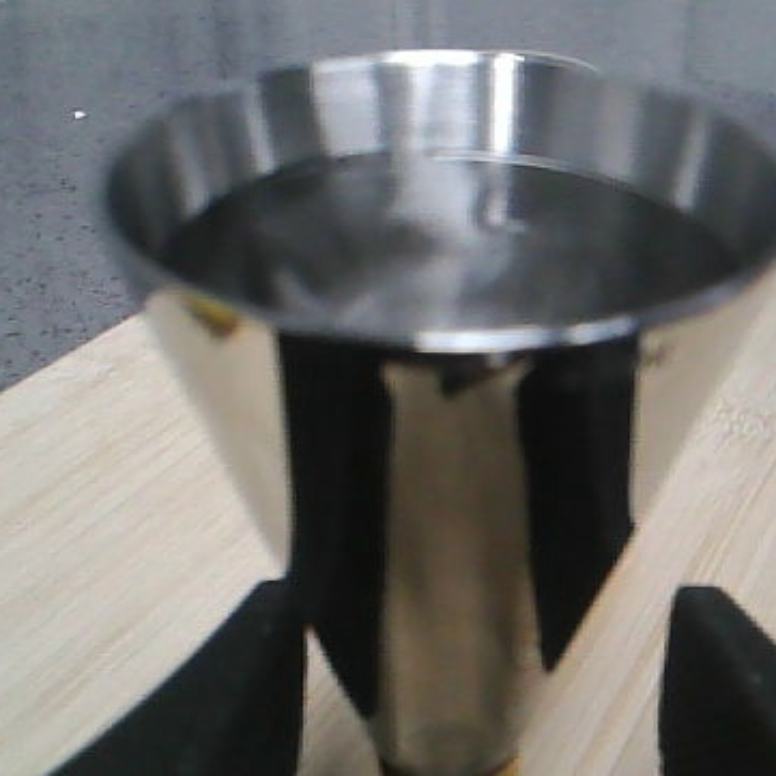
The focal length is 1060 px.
Prompt: Which way and how far, horizontally and vertically, to line the fingers up with the steel jigger at pixel (450, 291)? Reply in plain English.
Response: Relative to where the gripper currently aims, the steel jigger at pixel (450, 291) lies 0.3 cm to the left and 4.3 cm up.

